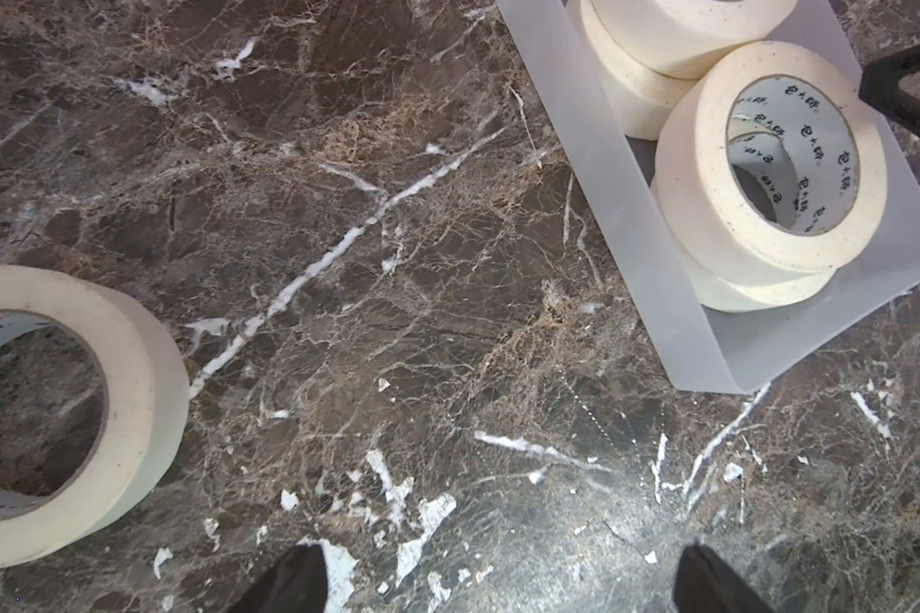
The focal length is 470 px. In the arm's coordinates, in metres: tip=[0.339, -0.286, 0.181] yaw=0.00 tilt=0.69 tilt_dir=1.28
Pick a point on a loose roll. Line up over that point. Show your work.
Loose roll: at (1, 294)
Spot straight below the gripper: (431, 461)
Gap right in the image: about -0.183 m
Gap up in the image: about 0.072 m
Image right, in the arm's axes = (cos(yaw), sin(yaw)) = (cos(0.00), sin(0.00)) = (1.000, 0.000)
Image up, in the arm's axes = (-sin(yaw), cos(yaw)) = (0.000, 1.000)
Move = gap right * image right + gap up * image up = -0.183 * (1.000, 0.000) + 0.072 * (0.000, 1.000) = (-0.183, 0.072) m
Target = tip + move = (0.339, -0.286) + (-0.183, 0.072) = (0.156, -0.214) m
Distance to move = sqrt((-0.183)^2 + 0.072^2) = 0.197 m
Lined up already (within 0.02 m)? 0.197 >= 0.02, so no
